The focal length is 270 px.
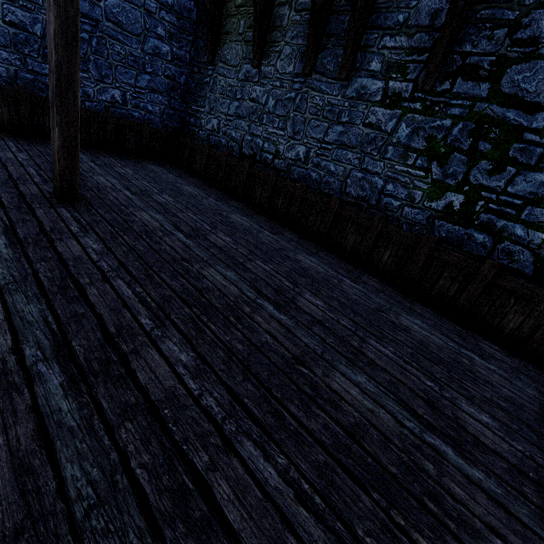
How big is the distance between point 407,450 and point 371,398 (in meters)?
0.44

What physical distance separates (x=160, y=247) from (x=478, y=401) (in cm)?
406

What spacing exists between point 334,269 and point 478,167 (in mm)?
2802

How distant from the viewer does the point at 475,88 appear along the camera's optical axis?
14.1 feet

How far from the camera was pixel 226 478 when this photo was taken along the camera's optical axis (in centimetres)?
149

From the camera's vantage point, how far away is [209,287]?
3.15 m

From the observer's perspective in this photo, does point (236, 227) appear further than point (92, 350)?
Yes

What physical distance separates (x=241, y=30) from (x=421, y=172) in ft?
20.4

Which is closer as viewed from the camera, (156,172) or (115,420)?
(115,420)

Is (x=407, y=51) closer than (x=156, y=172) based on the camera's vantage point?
Yes

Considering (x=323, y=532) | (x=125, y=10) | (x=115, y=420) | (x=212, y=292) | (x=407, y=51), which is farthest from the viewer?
(x=125, y=10)

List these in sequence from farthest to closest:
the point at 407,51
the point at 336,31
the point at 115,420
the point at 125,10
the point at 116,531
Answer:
the point at 125,10, the point at 336,31, the point at 407,51, the point at 115,420, the point at 116,531

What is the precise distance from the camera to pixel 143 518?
125 cm

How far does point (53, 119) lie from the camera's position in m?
3.64

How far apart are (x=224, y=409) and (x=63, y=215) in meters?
3.50

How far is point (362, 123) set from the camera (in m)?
5.49

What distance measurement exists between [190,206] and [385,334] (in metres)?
4.48

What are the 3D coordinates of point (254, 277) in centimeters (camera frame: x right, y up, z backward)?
(-24, -8, -372)

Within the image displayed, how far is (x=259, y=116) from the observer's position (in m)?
7.21

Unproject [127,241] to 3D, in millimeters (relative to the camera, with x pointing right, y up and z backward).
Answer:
(-1896, 395, -3559)

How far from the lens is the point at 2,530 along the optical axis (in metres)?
1.09

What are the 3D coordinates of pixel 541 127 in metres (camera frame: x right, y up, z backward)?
(3.84, 2.05, -3.87)

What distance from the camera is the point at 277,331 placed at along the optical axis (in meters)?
2.79
